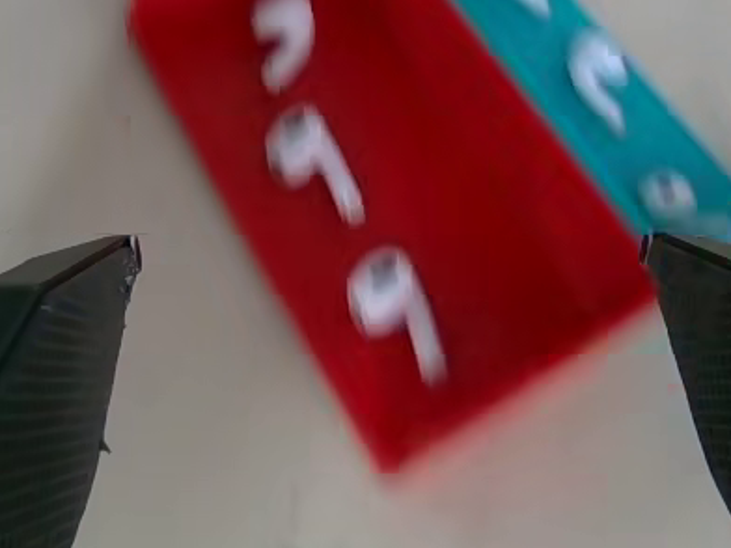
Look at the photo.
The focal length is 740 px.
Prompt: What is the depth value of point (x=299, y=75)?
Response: The camera's distance to point (x=299, y=75) comes out to 24.9 cm.

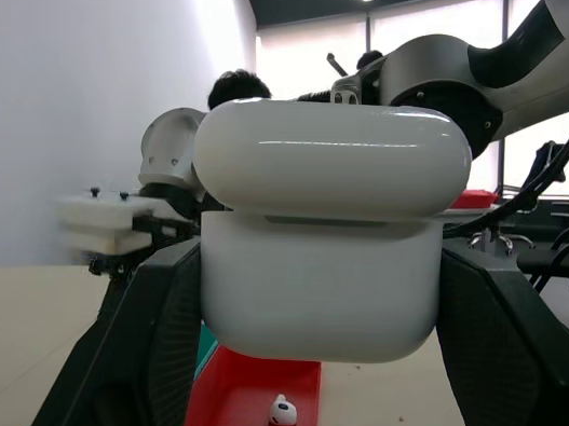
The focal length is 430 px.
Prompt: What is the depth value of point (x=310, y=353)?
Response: The camera's distance to point (x=310, y=353) comes out to 8.7 cm.

